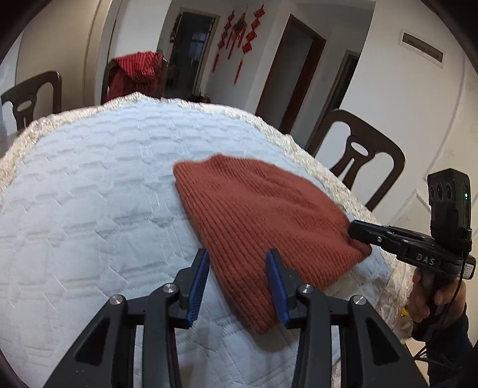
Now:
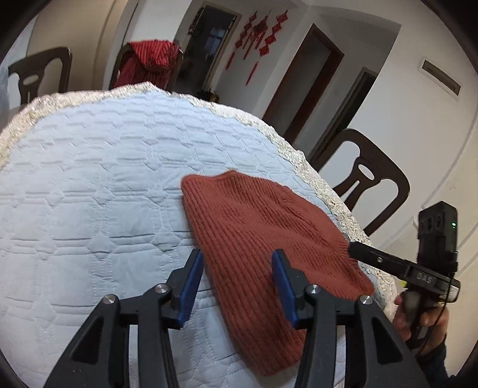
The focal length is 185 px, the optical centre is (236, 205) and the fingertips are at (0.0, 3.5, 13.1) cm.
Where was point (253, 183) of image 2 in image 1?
[238, 163]
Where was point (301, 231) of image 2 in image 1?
[286, 197]
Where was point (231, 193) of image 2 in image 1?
[218, 173]
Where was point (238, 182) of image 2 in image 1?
[224, 163]
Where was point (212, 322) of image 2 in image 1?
[208, 287]
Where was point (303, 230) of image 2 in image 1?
[289, 196]
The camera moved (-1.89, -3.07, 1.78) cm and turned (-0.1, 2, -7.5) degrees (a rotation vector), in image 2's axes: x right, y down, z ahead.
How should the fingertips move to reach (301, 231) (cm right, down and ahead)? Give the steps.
Match in image 1: (286, 197)
Lens distortion: small
Corrected for the turn = (286, 197) rotated by (0.1, -2, 7.5) degrees = (280, 203)
Shift in y = 203 - 231 = -28 px
Pixels from centre = 203 - 205 = -2 px
Depth = (focal length * move down - pixels from centre * move ahead) / shift = (185 * (-3.07) - (-2) * 1.78) / (-28) = (-567.95 - (-3.56)) / (-28) = -564.39 / (-28) = 20.2 cm
Right of the camera: about 7.4 cm
Down from the camera: about 3.0 cm
From the fingertips = (right, down, depth) - fingertips = (7.4, 3.0, 20.2) - (0.0, 3.5, 13.1) = (7.4, -0.5, 7.1) cm
If I closed now, would that point be between the fingertips? no
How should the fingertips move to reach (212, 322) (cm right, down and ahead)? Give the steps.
Match in image 1: (208, 287)
Lens distortion: too large to triangulate
Estimated depth: about 12.3 cm
Right of the camera: about -1.9 cm
Down from the camera: about 9.1 cm
From the fingertips = (right, down, depth) - fingertips = (-1.9, 9.1, 12.3) - (0.0, 3.5, 13.1) = (-1.9, 5.6, -0.8) cm
If I closed now, would that point be between the fingertips? no
